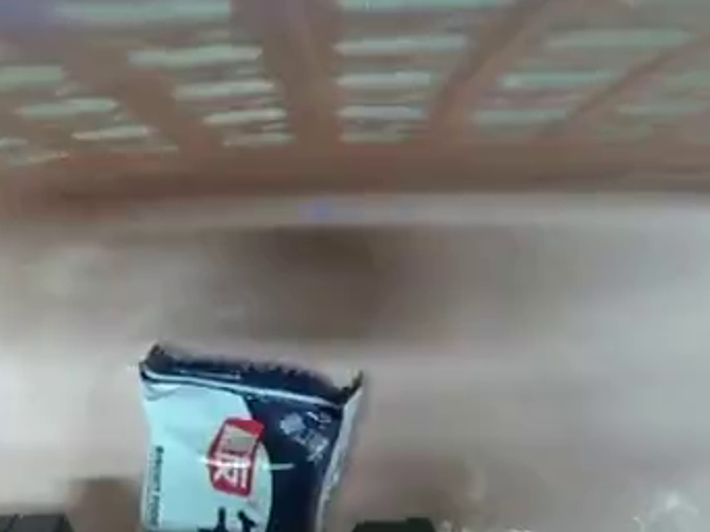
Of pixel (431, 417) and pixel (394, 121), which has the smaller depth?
Pixel (394, 121) is nearer.
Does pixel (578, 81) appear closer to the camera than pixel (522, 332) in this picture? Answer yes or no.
Yes.
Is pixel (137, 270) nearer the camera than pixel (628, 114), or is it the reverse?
Pixel (628, 114), it seems.
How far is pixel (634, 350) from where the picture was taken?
185 mm or so.
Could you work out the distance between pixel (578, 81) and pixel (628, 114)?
About 31 mm apart.
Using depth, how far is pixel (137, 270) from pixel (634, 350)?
About 113 mm apart.
